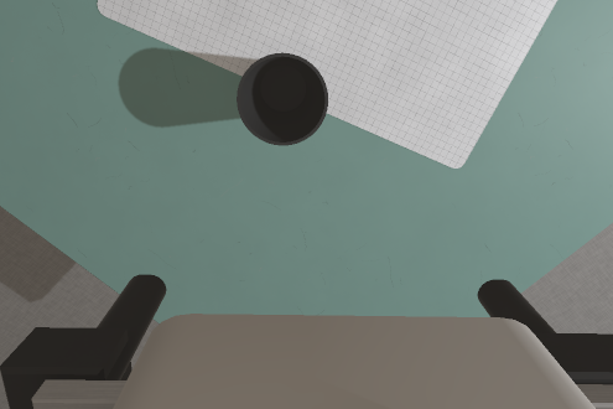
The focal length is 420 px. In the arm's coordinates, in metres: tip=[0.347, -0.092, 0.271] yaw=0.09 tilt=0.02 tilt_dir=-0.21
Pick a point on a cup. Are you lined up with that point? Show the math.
Cup: pixel (282, 99)
Spot straight below the gripper: (296, 114)
Gap right in the image: about -0.015 m
Gap up in the image: about 0.012 m
Image right, in the arm's axes = (cos(yaw), sin(yaw)) = (cos(0.09), sin(0.09)) = (0.996, 0.090)
Image up, in the arm's axes = (-sin(yaw), cos(yaw)) = (-0.090, 0.996)
Move = gap right * image right + gap up * image up = -0.015 * (0.996, 0.090) + 0.012 * (-0.090, 0.996) = (-0.016, 0.011) m
Target = tip + move = (0.347, -0.092) + (-0.016, 0.011) = (0.331, -0.081) m
Length of the move = sqrt((-0.016)^2 + 0.011^2) = 0.019 m
Lined up (within 0.02 m)? 0.019 < 0.02, so yes
